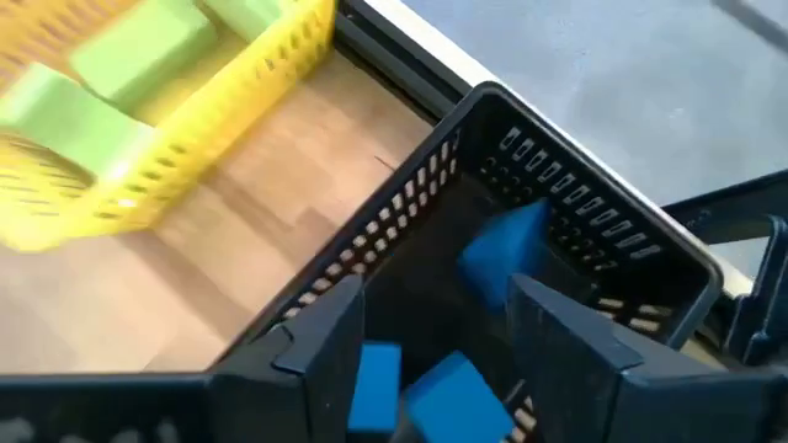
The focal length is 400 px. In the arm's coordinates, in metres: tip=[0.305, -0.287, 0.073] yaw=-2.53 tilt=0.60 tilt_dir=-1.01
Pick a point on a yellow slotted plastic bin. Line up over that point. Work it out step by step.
Yellow slotted plastic bin: pixel (42, 22)
Where the gripper would land: (417, 303)
Error right in the image: about -0.171 m
Error up in the image: about 0.121 m
Image right, in the arm's axes = (cos(yaw), sin(yaw)) = (cos(-2.53), sin(-2.53)) = (-0.819, -0.574)
Image up, in the arm's axes = (-sin(yaw), cos(yaw)) = (0.574, -0.819)
Move = error right * image right + error up * image up = -0.171 * (-0.819, -0.574) + 0.121 * (0.574, -0.819) = (0.210, -0.001) m
New position = tip + move = (0.305, -0.287) + (0.210, -0.001) = (0.515, -0.288) m
Distance to move = sqrt(0.210^2 + (-0.001)^2) = 0.210 m
Lined up already (within 0.02 m)? 0.210 >= 0.02, so no
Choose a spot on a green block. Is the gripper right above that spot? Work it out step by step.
Green block: pixel (53, 112)
Where the gripper would land: (417, 303)
Error right in the image: about -0.156 m
Error up in the image: about 0.076 m
Image right, in the arm's axes = (cos(yaw), sin(yaw)) = (cos(-2.53), sin(-2.53)) = (-0.819, -0.574)
Image up, in the arm's axes = (-sin(yaw), cos(yaw)) = (0.574, -0.819)
Move = error right * image right + error up * image up = -0.156 * (-0.819, -0.574) + 0.076 * (0.574, -0.819) = (0.171, 0.027) m
New position = tip + move = (0.305, -0.287) + (0.171, 0.027) = (0.476, -0.260) m
Distance to move = sqrt(0.171^2 + 0.027^2) = 0.173 m
Lined up (within 0.02 m)? 0.173 >= 0.02, so no
